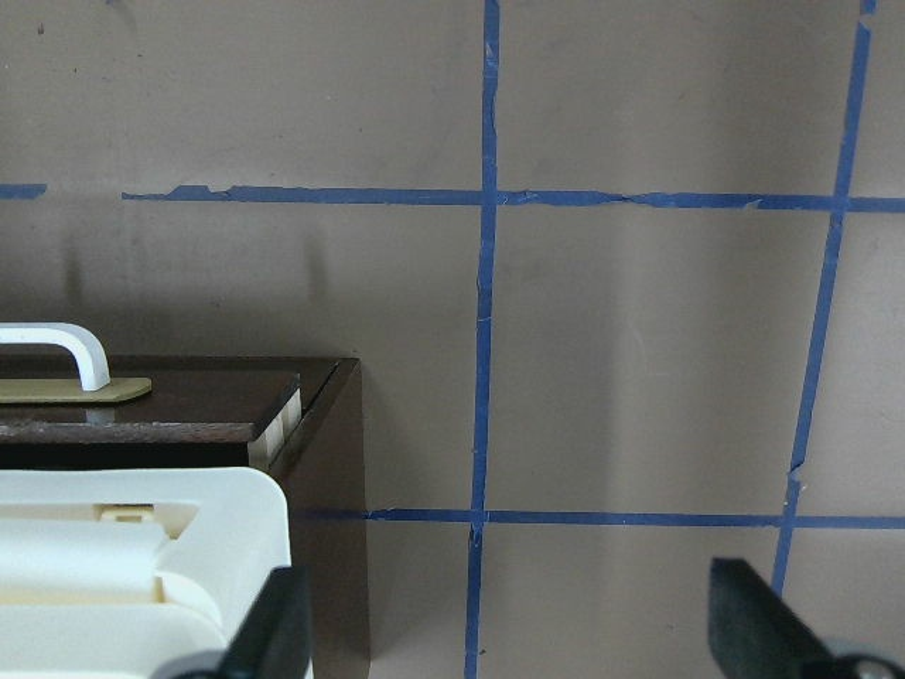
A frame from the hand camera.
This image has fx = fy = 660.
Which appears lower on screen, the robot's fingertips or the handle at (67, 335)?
the robot's fingertips

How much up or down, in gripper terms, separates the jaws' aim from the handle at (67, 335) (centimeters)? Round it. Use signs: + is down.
-4

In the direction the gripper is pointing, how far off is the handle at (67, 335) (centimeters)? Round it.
19

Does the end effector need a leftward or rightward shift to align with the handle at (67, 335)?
left

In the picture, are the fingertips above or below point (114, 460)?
below

